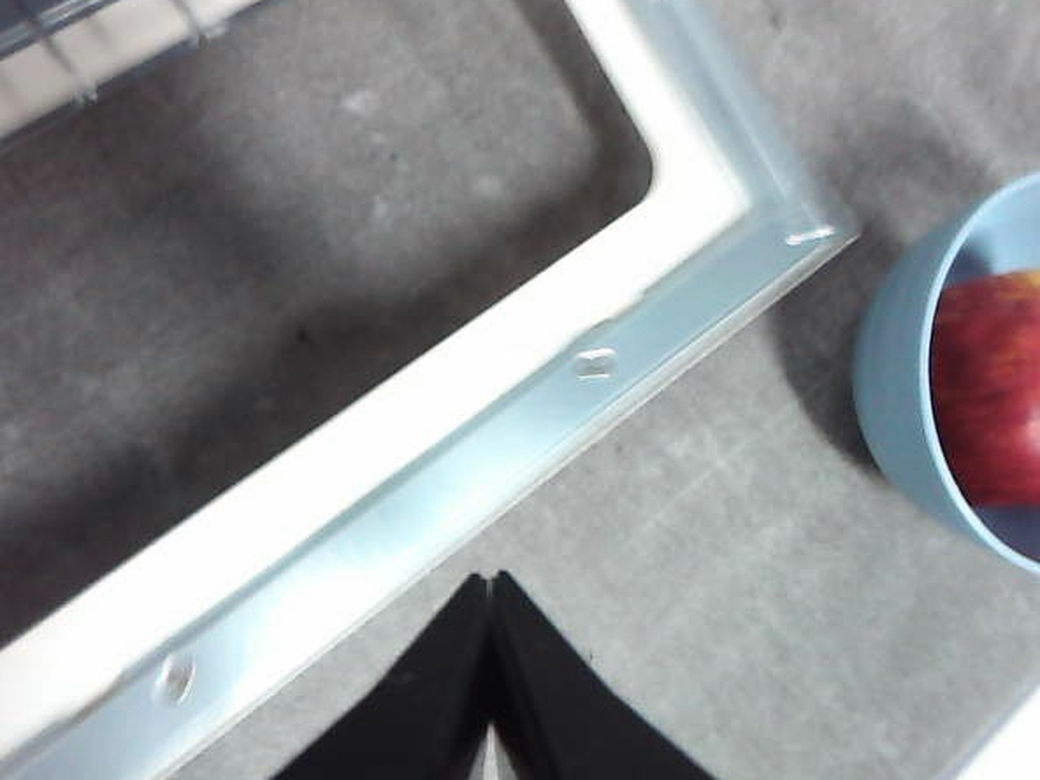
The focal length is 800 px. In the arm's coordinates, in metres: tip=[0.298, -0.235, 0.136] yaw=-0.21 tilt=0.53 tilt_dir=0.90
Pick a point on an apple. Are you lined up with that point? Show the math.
Apple: pixel (988, 317)
Going straight down, the gripper lands at: (423, 557)
Offset right in the picture ~ 0.162 m
Offset up in the picture ~ 0.063 m
Picture right, in the arm's axes = (cos(yaw), sin(yaw)) = (cos(-0.21), sin(-0.21)) = (0.978, -0.208)
Picture up, in the arm's axes = (-sin(yaw), cos(yaw)) = (0.208, 0.978)
Move = offset right * picture right + offset up * picture up = 0.162 * (0.978, -0.208) + 0.063 * (0.208, 0.978) = (0.172, 0.028) m
Goal = tip + move = (0.298, -0.235) + (0.172, 0.028) = (0.470, -0.207) m
Distance to move = sqrt(0.172**2 + 0.028**2) = 0.174 m
Lined up (within 0.02 m)? 0.174 >= 0.02, so no
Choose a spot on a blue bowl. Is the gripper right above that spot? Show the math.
Blue bowl: pixel (995, 238)
Going straight down, the gripper lands at: (423, 557)
Offset right in the picture ~ 0.196 m
Offset up in the picture ~ 0.098 m
Picture right, in the arm's axes = (cos(yaw), sin(yaw)) = (cos(-0.21), sin(-0.21)) = (0.978, -0.208)
Picture up, in the arm's axes = (-sin(yaw), cos(yaw)) = (0.208, 0.978)
Move = offset right * picture right + offset up * picture up = 0.196 * (0.978, -0.208) + 0.098 * (0.208, 0.978) = (0.212, 0.055) m
Goal = tip + move = (0.298, -0.235) + (0.212, 0.055) = (0.510, -0.180) m
Distance to move = sqrt(0.212**2 + 0.055**2) = 0.219 m
Lined up (within 0.02 m)? 0.219 >= 0.02, so no
